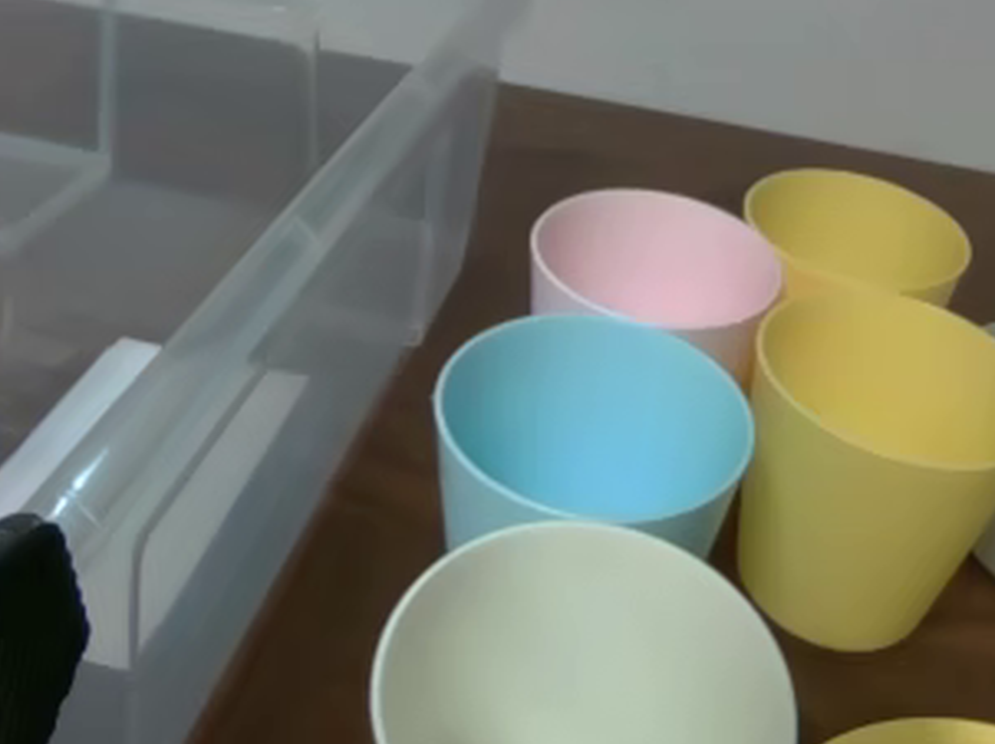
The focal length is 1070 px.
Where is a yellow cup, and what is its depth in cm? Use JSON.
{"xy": [894, 396], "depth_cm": 32.2}
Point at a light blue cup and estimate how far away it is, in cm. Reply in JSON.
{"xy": [594, 416], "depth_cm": 29.6}
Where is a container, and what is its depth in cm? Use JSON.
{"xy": [8, 146], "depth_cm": 47.9}
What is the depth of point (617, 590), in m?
0.225
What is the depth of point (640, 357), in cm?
28.5
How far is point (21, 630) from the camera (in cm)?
8.7
